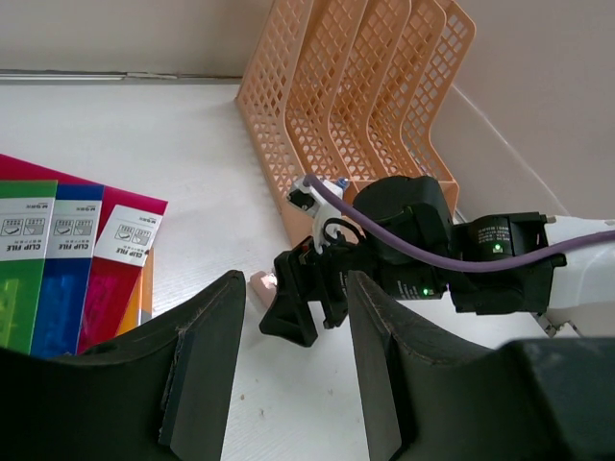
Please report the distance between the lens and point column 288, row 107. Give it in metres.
It's roughly 0.712 metres from the lens.
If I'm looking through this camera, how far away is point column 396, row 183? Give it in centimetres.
Around 31.2 centimetres.
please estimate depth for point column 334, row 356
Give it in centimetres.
It's about 47.8 centimetres away.
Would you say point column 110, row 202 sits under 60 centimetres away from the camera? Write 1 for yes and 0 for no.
1
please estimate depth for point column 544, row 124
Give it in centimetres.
Somewhere near 68.2 centimetres.
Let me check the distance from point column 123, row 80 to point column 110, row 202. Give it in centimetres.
They're about 26.3 centimetres apart.
